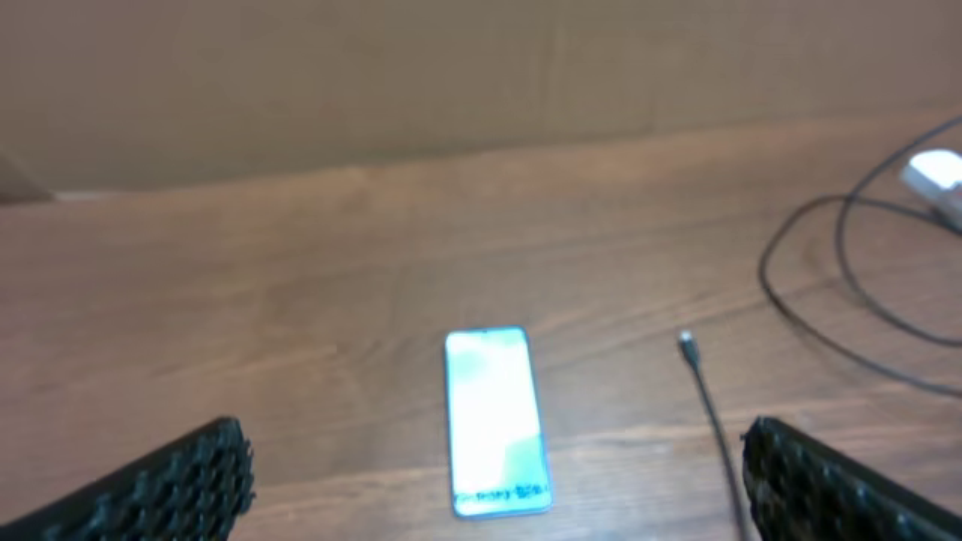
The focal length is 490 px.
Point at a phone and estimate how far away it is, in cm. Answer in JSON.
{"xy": [499, 457], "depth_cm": 38.9}
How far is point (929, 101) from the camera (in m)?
0.676
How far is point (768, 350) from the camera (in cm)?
45.0
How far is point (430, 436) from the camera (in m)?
0.406
